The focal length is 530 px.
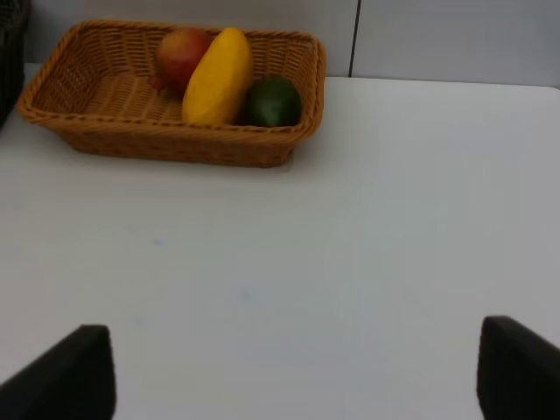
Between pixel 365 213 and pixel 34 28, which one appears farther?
pixel 34 28

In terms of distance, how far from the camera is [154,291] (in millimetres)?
450

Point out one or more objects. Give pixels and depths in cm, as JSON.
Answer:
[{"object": "tan basket", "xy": [105, 131], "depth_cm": 50.1}]

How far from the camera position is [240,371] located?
40.3 centimetres

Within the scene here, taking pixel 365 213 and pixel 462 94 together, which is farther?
pixel 462 94

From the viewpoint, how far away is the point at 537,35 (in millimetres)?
634

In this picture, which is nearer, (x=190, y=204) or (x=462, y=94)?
(x=190, y=204)

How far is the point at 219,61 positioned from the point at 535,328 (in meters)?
0.467

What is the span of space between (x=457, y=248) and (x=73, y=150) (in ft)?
1.316

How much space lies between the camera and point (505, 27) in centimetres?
63.1

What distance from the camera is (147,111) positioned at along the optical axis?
0.606 metres

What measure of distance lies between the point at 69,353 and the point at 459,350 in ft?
1.212

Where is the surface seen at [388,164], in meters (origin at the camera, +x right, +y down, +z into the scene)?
(0.113, -0.050, 0.571)

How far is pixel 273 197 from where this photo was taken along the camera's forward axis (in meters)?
0.531

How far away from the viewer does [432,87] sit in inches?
26.48

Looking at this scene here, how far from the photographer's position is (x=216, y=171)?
55.5cm

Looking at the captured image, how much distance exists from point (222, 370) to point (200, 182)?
207 mm

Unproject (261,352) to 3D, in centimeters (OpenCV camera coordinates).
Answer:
(-1.6, 10.9, 41.5)
